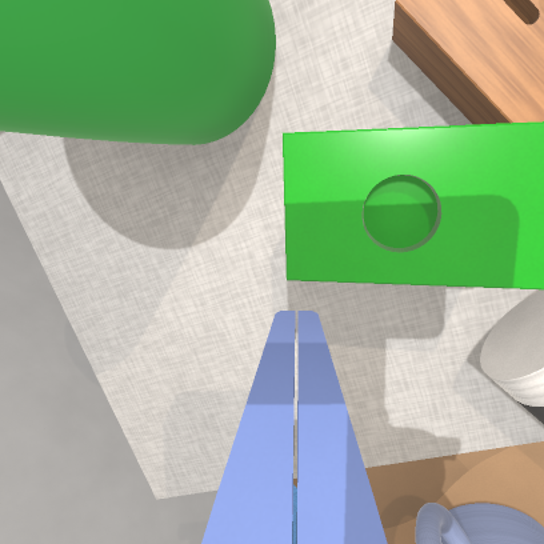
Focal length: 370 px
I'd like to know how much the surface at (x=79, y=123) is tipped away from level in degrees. 88°.
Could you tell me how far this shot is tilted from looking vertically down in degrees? 21°.
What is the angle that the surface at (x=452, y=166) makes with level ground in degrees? 0°.
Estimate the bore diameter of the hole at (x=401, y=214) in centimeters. 1.9 cm.
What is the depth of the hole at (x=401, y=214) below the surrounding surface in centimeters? 0.7 cm.
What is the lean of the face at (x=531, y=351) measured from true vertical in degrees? 0°.
